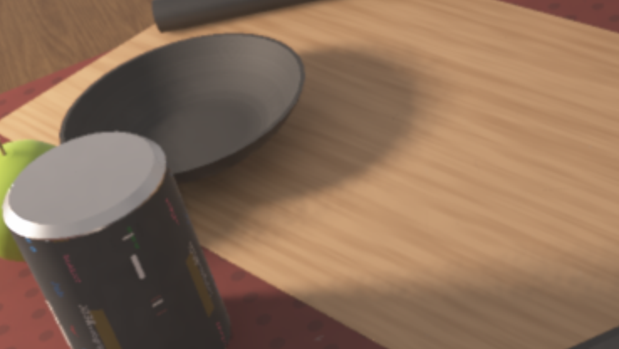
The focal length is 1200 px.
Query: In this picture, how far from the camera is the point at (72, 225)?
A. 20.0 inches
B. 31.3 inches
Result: A. 20.0 inches
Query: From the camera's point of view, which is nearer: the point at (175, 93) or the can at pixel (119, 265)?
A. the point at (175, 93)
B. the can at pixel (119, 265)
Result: B. the can at pixel (119, 265)
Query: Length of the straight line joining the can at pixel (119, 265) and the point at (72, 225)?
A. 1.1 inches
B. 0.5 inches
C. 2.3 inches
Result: A. 1.1 inches
